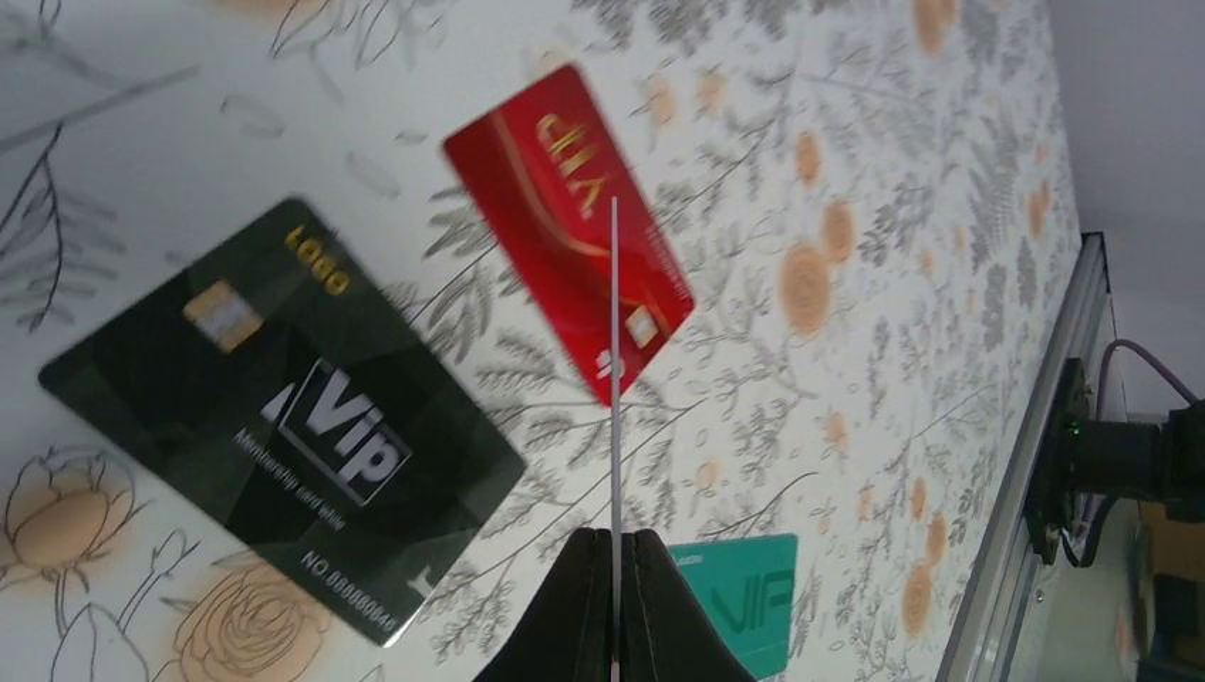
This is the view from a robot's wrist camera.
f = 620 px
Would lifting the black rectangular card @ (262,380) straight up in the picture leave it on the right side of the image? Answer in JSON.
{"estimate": "no"}

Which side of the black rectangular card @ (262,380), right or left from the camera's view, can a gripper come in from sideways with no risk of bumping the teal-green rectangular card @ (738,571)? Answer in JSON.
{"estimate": "left"}

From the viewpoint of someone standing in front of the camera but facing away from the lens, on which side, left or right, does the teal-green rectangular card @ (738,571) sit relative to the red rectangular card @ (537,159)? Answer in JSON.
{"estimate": "right"}

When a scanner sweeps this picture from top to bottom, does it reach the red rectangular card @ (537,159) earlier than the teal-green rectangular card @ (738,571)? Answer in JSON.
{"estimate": "yes"}

